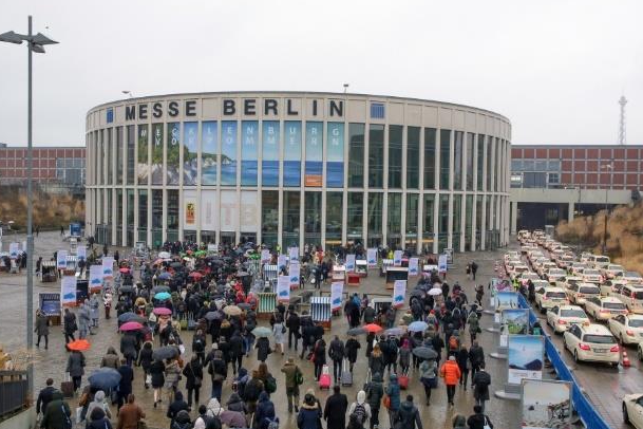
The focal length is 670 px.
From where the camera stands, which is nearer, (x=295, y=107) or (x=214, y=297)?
(x=214, y=297)

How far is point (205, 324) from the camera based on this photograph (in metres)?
20.6

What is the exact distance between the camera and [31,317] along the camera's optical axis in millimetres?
16568

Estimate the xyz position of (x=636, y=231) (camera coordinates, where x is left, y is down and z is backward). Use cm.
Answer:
(-3090, 171, -6576)

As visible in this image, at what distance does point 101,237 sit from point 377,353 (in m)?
54.5

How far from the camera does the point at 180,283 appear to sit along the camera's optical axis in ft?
98.5

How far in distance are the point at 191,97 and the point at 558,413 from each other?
5049 cm

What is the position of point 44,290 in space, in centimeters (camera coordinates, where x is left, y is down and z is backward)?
(1464, 399, -3576)

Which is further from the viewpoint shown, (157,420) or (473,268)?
(473,268)

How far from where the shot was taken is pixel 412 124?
5886 cm

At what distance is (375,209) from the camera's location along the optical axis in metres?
58.1

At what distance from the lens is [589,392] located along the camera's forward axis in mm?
18336

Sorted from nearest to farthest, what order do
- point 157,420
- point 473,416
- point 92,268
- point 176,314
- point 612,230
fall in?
point 473,416 → point 157,420 → point 176,314 → point 92,268 → point 612,230

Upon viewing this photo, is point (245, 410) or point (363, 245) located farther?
point (363, 245)

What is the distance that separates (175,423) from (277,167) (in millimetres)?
45615

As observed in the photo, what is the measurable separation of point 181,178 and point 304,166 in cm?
1122

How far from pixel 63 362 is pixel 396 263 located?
2466cm

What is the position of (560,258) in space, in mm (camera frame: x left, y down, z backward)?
(-18191, 3338, -51112)

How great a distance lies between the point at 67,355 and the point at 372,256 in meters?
25.3

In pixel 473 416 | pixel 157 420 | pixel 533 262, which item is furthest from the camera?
pixel 533 262

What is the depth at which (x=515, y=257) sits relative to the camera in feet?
150

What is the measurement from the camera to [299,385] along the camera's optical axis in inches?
649

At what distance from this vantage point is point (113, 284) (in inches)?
1374
